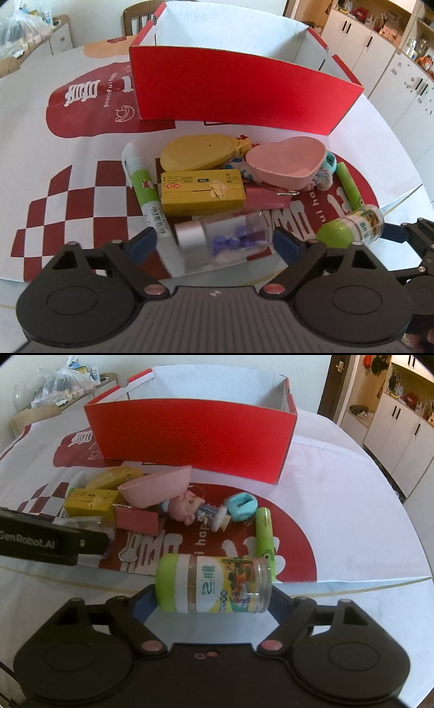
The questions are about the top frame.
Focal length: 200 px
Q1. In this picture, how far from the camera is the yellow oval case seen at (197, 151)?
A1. 0.190 m.

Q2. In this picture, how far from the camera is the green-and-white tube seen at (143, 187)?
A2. 0.170 m.

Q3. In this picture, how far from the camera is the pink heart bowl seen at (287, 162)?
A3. 0.164 m.

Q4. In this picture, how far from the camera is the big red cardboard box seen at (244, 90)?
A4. 0.203 m.

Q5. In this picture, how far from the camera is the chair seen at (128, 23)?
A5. 0.721 m.

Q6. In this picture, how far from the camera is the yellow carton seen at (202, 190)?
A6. 0.167 m.

